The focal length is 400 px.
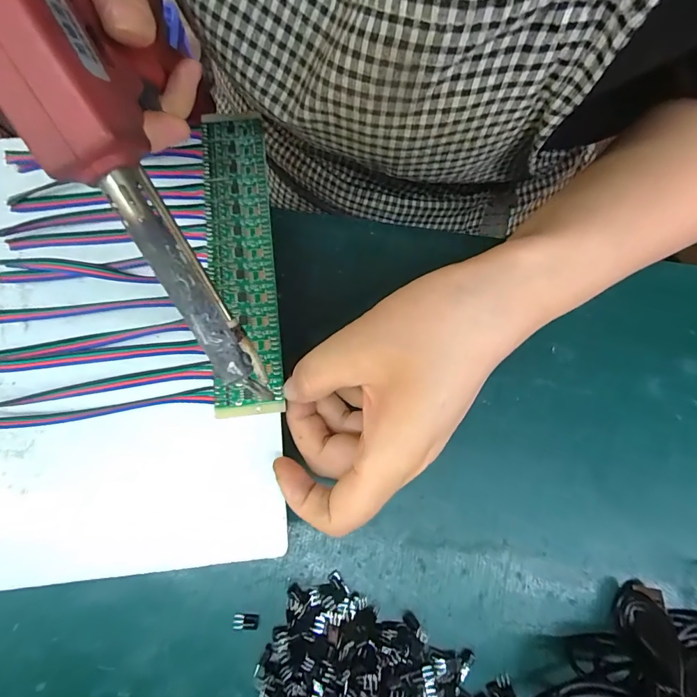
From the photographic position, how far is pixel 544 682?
193mm

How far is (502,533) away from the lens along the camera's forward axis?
8.34 inches

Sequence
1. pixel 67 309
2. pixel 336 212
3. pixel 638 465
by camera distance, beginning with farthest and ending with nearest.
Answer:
pixel 336 212 → pixel 638 465 → pixel 67 309

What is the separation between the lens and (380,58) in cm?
15.1

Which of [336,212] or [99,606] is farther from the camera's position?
[336,212]

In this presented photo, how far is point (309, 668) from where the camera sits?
7.34 inches

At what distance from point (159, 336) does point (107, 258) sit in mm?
52

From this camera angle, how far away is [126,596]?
0.20m

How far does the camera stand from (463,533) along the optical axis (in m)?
0.21

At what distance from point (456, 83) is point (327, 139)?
67 mm

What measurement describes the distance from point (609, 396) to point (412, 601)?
154mm

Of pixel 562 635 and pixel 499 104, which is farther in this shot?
pixel 562 635

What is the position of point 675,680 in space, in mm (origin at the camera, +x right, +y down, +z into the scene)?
(140, 142, 172)

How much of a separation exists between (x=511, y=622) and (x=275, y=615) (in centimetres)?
11.8

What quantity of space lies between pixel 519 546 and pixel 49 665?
23.9 cm

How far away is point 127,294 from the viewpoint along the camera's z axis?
0.20 m

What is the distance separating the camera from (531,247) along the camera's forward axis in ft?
0.50

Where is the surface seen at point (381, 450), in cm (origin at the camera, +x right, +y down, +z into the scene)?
(1.2, 3.7, 14.6)

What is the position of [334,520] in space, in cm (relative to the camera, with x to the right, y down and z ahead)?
(-0.6, 6.7, 15.6)

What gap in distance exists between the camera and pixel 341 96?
16.9 cm

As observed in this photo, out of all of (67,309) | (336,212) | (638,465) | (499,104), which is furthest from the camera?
(336,212)

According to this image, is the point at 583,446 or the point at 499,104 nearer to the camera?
the point at 499,104

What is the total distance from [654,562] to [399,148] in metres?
0.25
